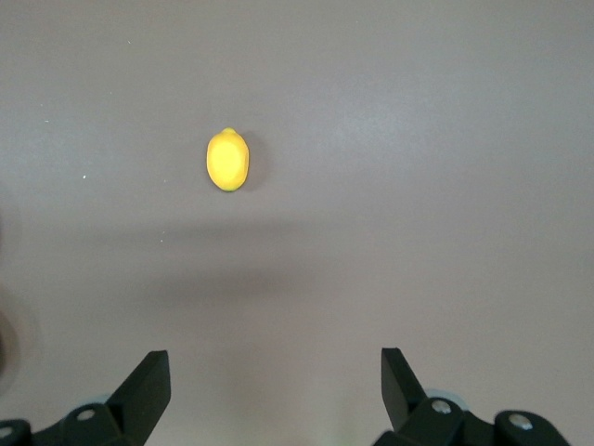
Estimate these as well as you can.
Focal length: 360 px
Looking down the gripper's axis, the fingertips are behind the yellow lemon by 14.5 inches.
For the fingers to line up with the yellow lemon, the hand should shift 3.5 inches left.
